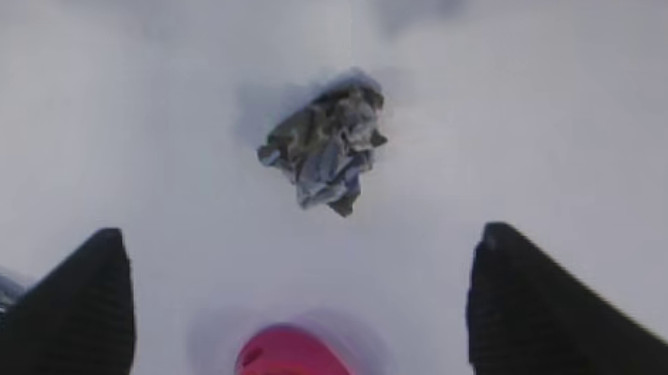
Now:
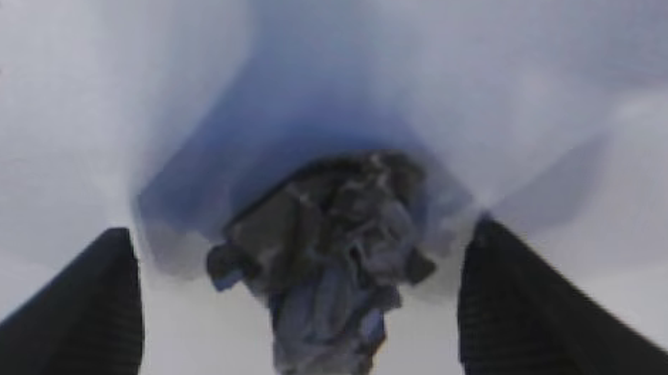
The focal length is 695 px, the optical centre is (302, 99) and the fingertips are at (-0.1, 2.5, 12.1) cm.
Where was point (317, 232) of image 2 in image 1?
[323, 124]
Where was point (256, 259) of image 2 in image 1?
[289, 136]
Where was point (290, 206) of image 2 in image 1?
[308, 113]
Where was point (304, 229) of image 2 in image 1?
[316, 121]
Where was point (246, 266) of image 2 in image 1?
[282, 147]
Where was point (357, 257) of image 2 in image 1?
[344, 137]
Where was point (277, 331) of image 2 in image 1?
[299, 180]
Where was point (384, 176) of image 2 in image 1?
[360, 93]
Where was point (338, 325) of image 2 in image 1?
[334, 175]
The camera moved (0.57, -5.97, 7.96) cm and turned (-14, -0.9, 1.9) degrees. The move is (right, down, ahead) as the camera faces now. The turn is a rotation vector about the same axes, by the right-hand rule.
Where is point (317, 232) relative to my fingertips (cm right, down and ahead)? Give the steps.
In image 1: (323, 124)
Lens distortion: small
Without the rotation = (323, 124) rotated by (14, 0.9, -1.9) degrees = (333, -49)
Shift in y = -49 − 232 = -281 px
Pixels from centre = -49 − 99 = -148 px
Depth = (focal length × move down − pixels from centre × move ahead) / shift = (695 × (-5.97) − (-148) × 7.96) / (-281) = (-4149.15 − (-1178.08)) / (-281) = -2971.07 / (-281) = 10.6 cm
Right of the camera = (x − centre x) × depth / focal length = (317 − 302) × 10.6 / 695 = 0.2 cm
Down from the camera = (y − centre y) × depth / focal length = (232 − 99) × 10.6 / 695 = 2.0 cm
Offset = (right, down, depth) − fingertips = (0.2, 2.0, 10.6) − (-0.1, 2.5, 12.1) = (0.3, -0.5, -1.5) cm
Between the fingers? maybe
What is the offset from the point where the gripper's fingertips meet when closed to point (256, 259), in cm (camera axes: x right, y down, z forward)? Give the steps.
In image 1: (289, 136)
Lens distortion: small
Without the rotation = (289, 136) rotated by (14, 0.9, -1.9) degrees = (298, -35)
Shift in y = -35 − 259 = -294 px
Pixels from centre = -35 − 99 = -134 px
Depth = (focal length × move down − pixels from centre × move ahead) / shift = (695 × (-5.97) − (-134) × 7.96) / (-294) = (-4149.15 − (-1066.64)) / (-294) = -3082.51 / (-294) = 10.5 cm
Right of the camera = (x − centre x) × depth / focal length = (256 − 302) × 10.5 / 695 = -0.7 cm
Down from the camera = (y − centre y) × depth / focal length = (259 − 99) × 10.5 / 695 = 2.4 cm
Offset = (right, down, depth) − fingertips = (-0.7, 2.4, 10.5) − (-0.1, 2.5, 12.1) = (-0.6, -0.1, -1.6) cm
Between the fingers? yes
